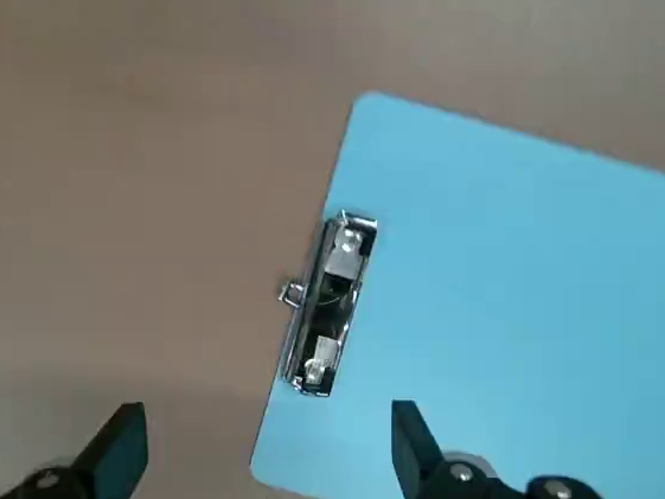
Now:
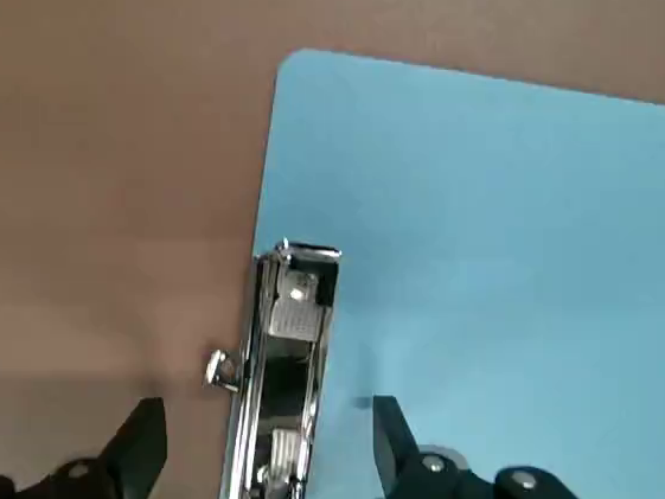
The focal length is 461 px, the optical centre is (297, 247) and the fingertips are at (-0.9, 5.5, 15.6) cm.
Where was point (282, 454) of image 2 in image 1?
[322, 353]
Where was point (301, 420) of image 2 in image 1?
[337, 330]
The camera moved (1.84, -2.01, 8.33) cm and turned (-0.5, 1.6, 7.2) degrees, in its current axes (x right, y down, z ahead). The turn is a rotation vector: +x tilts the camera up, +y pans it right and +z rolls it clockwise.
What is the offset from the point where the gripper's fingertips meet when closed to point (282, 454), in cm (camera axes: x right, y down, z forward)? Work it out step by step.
Match in image 1: (322, 353)
Lens distortion: small
Corrected for the turn = (322, 353) rotated by (0.5, -1.6, -7.2) degrees = (322, 345)
Disparity in y = 345 − 454 = -109 px
Pixels from centre = 345 − 247 = 98 px
Depth = (focal length × move down − pixels from centre × move ahead) / disparity = (461 × (-2.01) − 98 × 8.33) / (-109) = (-926.61 − 816.34) / (-109) = -1742.95 / (-109) = 16.0 cm
Right of the camera = (x − centre x) × depth / focal length = (282 − 297) × 16.0 / 461 = -0.5 cm
Down from the camera = (y − centre y) × depth / focal length = (454 − 247) × 16.0 / 461 = 7.2 cm
From the fingertips = (right, down, depth) − fingertips = (-0.5, 7.2, 16.0) − (-0.9, 5.5, 15.6) = (0.4, 1.7, 0.4) cm
Would the fingertips close on that exact spot? no
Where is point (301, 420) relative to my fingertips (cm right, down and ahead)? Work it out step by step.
Match in image 1: (337, 330)
Lens distortion: small
Corrected for the turn = (337, 330) rotated by (0.5, -1.6, -7.2) degrees = (334, 321)
Disparity in y = 321 − 420 = -99 px
Pixels from centre = 321 − 247 = 74 px
Depth = (focal length × move down − pixels from centre × move ahead) / disparity = (461 × (-2.01) − 74 × 8.33) / (-99) = (-926.61 − 616.42) / (-99) = -1543.03 / (-99) = 15.6 cm
Right of the camera = (x − centre x) × depth / focal length = (301 − 297) × 15.6 / 461 = 0.1 cm
Down from the camera = (y − centre y) × depth / focal length = (420 − 247) × 15.6 / 461 = 5.9 cm
From the fingertips = (right, down, depth) − fingertips = (0.1, 5.9, 15.6) − (-0.9, 5.5, 15.6) = (1.0, 0.4, 0.0) cm
Would the fingertips close on that exact spot? yes
